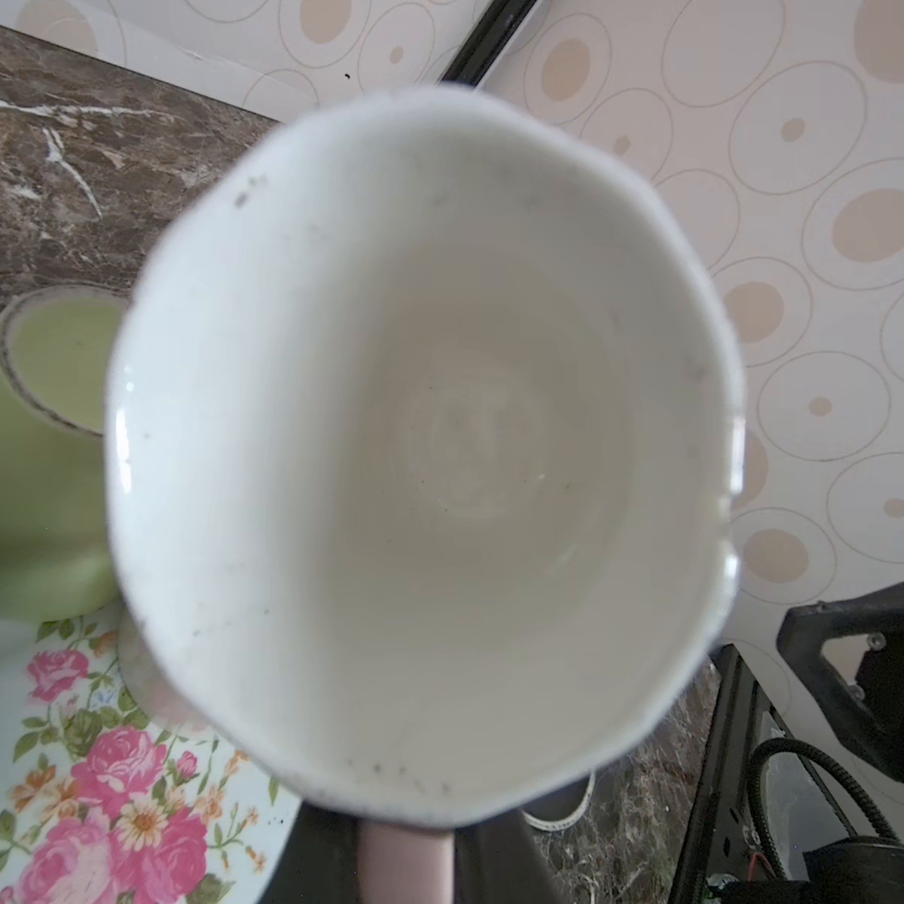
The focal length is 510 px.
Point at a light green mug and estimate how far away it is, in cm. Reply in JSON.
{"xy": [15, 469], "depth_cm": 14.3}
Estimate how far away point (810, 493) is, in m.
0.528
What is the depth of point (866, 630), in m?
0.179
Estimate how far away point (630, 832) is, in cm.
34.8
